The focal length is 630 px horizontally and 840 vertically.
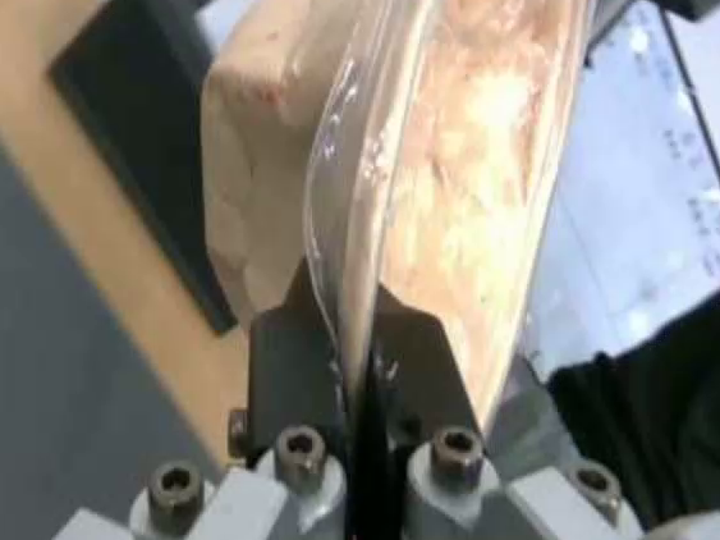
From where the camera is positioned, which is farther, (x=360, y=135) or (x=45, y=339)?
(x=45, y=339)

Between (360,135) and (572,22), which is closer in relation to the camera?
(360,135)

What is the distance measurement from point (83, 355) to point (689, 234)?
2.636 metres

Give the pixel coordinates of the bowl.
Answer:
(422,133)

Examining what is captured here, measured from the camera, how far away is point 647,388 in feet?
3.468

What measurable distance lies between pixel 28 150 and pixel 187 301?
14.3 centimetres

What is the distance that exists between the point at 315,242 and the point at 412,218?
51mm

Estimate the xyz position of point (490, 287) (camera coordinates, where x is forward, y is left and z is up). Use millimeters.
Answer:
(187, -37, -4)

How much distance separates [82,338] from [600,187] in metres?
2.425

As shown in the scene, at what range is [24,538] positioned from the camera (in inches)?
9.94

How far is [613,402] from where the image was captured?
1.079m

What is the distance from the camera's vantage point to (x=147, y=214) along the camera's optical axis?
418 millimetres

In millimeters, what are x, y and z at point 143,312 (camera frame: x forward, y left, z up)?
(401, 146, -21)

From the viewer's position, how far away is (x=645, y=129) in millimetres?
2429

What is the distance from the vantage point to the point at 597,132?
243.4cm

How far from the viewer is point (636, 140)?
96.20 inches

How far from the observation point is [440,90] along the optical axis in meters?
0.172

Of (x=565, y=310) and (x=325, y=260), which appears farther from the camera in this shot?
(x=565, y=310)
